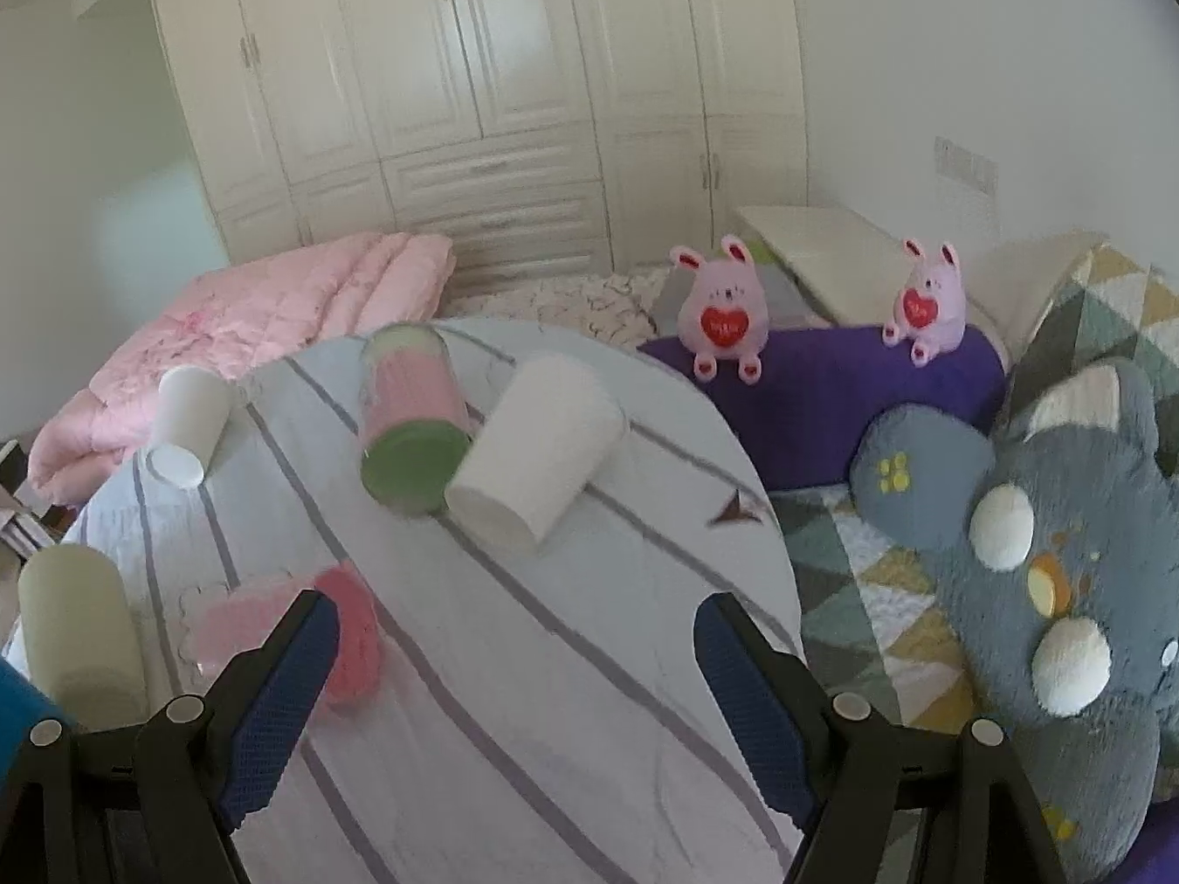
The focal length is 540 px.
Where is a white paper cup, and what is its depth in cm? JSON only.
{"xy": [555, 422], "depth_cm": 26.0}
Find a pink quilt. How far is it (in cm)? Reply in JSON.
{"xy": [235, 319], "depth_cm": 114.4}
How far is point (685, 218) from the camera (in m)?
1.780
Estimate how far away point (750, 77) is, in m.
1.389
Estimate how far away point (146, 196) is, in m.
2.166
